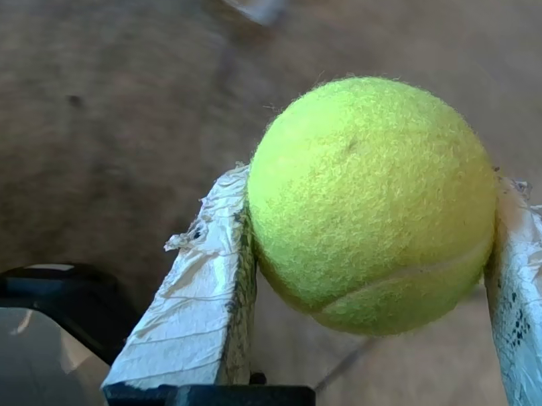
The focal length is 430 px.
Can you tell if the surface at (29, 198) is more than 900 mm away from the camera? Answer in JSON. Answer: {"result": false}
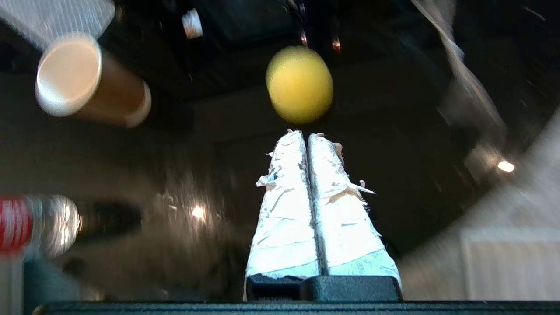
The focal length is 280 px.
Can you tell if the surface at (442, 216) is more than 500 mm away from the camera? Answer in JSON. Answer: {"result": false}
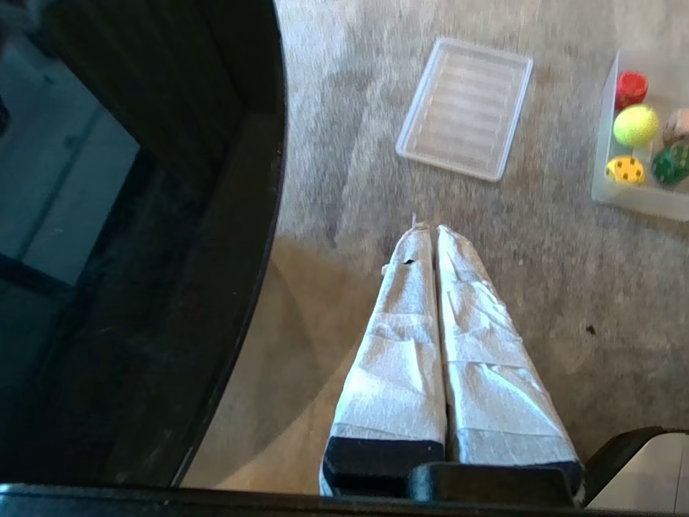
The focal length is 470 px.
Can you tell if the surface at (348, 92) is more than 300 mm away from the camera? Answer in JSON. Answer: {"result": true}
